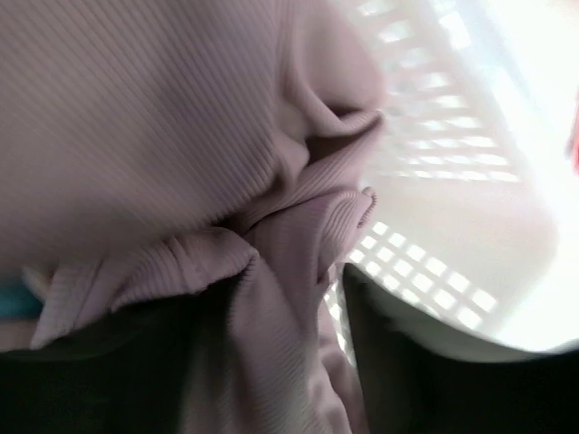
Prompt: How far is the point at (436, 256) from me, looking through this camera?
A: 0.200 metres
B: 0.409 metres
Response: A

Prompt: How far is the point at (476, 284) from me, looking through this camera?
A: 0.383 metres
B: 0.182 metres
C: 0.556 metres
D: 0.264 metres
Response: B

Prompt: How far is the point at (208, 159) from me, looking through this camera?
A: 0.251 metres
B: 0.153 metres
C: 0.410 metres
D: 0.094 metres
Response: D

Prompt: How far is the point at (375, 378) from me, looking through this camera?
A: 0.097 metres
B: 0.768 metres
C: 0.385 metres
D: 0.193 metres
Response: A

Prompt: How far is the point at (297, 104) from me, looking through this camera?
A: 0.115 metres
B: 0.326 metres
C: 0.163 metres
D: 0.230 metres
Response: A

Prompt: How far is the point at (141, 31) from me, looking through this camera?
A: 0.077 metres
B: 0.112 metres
Response: A

Prompt: Need depth of the point at (397, 144) from the camera.
A: 0.386 metres
B: 0.185 metres
Response: B

Prompt: Determine the distance from the point at (397, 144) to the point at (375, 378).
A: 0.119 metres
B: 0.067 metres
C: 0.211 metres
D: 0.038 metres
Response: A

